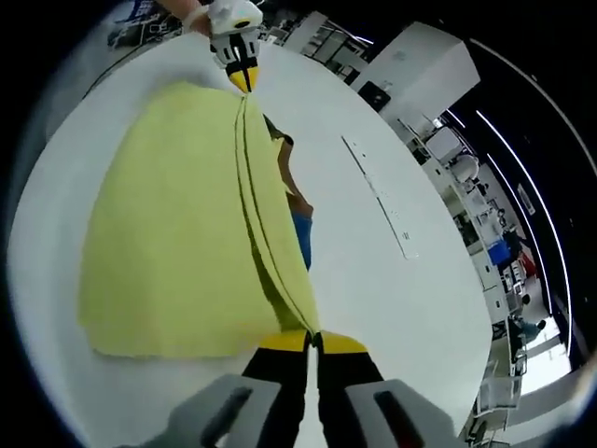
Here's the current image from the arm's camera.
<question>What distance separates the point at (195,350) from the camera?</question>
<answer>3.7 inches.</answer>
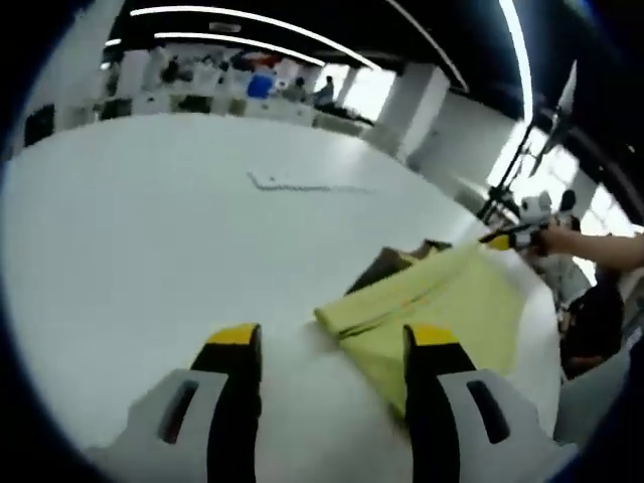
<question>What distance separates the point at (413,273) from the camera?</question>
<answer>8.5 inches.</answer>
